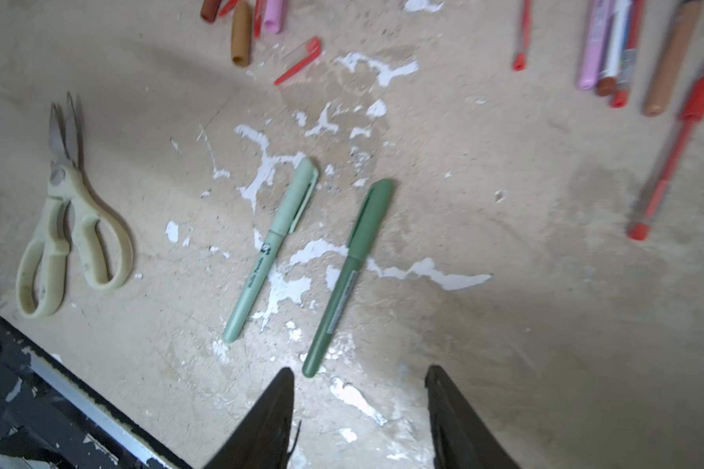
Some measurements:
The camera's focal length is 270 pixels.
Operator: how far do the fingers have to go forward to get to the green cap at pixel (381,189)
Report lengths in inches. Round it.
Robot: 5 inches along the approach axis.
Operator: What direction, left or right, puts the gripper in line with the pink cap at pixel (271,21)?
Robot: The answer is left.
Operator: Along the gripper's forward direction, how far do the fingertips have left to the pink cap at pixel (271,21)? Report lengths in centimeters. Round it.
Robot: 21 centimeters in the pointing direction.
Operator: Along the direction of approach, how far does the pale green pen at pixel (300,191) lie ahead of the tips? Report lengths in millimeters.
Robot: I'd say 127 millimeters.
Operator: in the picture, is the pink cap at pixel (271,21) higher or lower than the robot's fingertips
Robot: The pink cap at pixel (271,21) is higher in the picture.
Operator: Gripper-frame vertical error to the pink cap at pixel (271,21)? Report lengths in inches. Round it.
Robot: You'd move 5 inches up.
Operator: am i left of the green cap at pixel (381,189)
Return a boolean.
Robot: true
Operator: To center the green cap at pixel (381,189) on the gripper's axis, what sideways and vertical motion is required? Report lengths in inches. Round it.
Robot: Shift 1 inch right and 1 inch up.
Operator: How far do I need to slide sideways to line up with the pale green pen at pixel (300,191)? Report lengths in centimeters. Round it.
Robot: Around 4 centimeters left.
